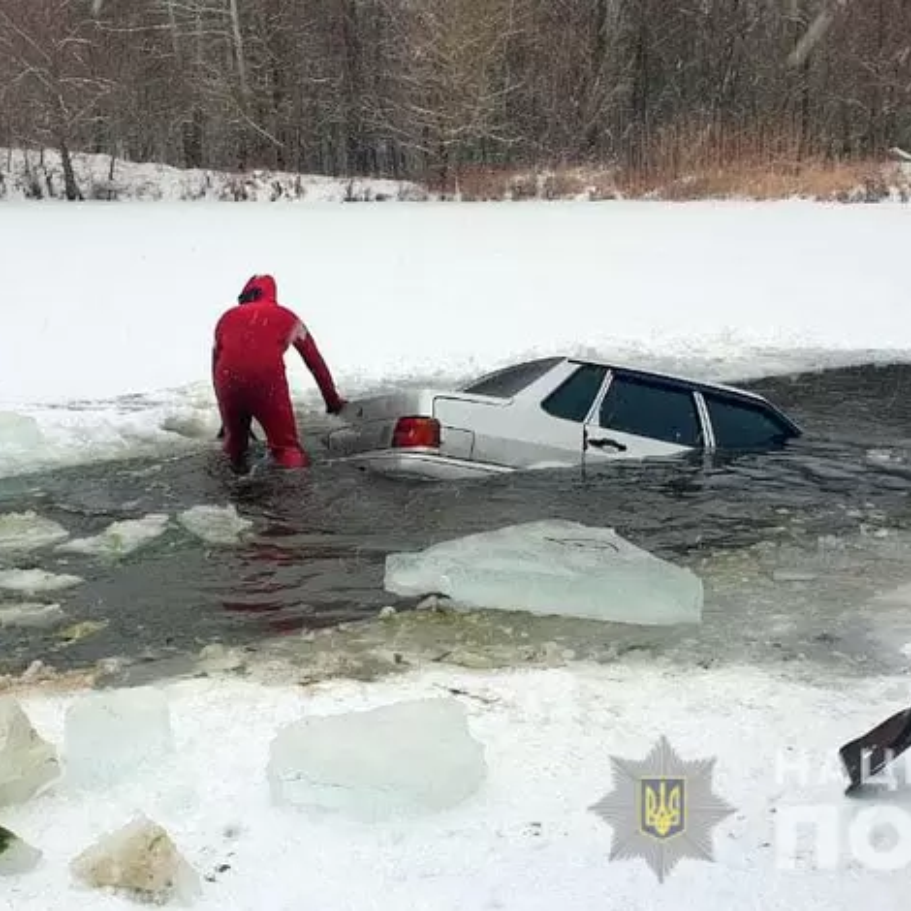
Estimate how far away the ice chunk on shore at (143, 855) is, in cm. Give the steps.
Opposite edges: (71, 869), (193, 869)
Physical span: about 31.2 cm
Span in the image = 193 - 71 = 122 px
Focal length: about 1170 px
Depth = focal length * physical span / span in the image = 1170 * 31.2 / 122 = 299.2 cm
